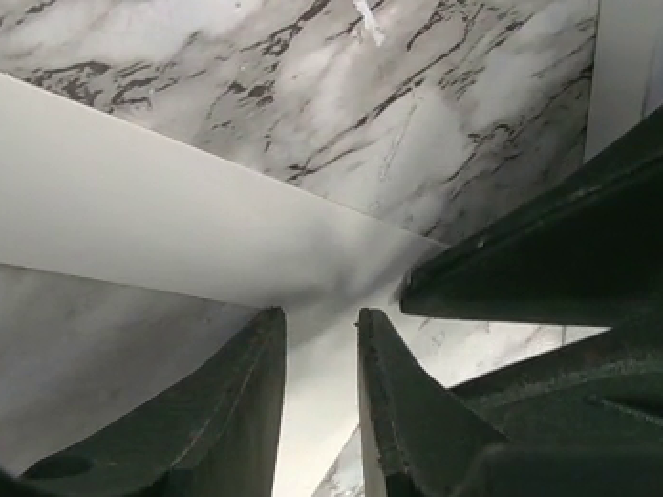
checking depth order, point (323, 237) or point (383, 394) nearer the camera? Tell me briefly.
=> Point (383, 394) is nearer the lens.
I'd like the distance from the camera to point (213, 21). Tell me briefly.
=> Looks like 11 centimetres.
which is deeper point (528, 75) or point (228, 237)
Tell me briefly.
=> Point (528, 75) is the farther one.
